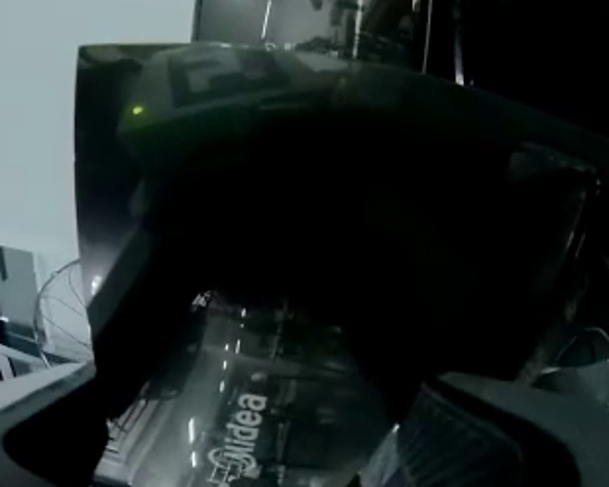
Q1. The surface at [8, 332] is further than the surface at [87, 36] by how much?
A1. 77.7 centimeters.

Q2. The surface at [50, 108] or the surface at [67, 242], farther from camera?
A2. The surface at [67, 242].

Q3. Distance of the surface at [38, 271] from the lens?
A3. 131.8 centimeters.

Q4. Which of these is closer to the viewer: the surface at [18, 270] or the surface at [24, 205]?
A4. The surface at [24, 205].

Q5. What's the spatial distance between the surface at [67, 242] and the surface at [50, 108]?
A5. 51.1 centimeters.

Q6. How far is the surface at [24, 205] to the surface at [38, 271]?
A6. 76.7 centimeters.

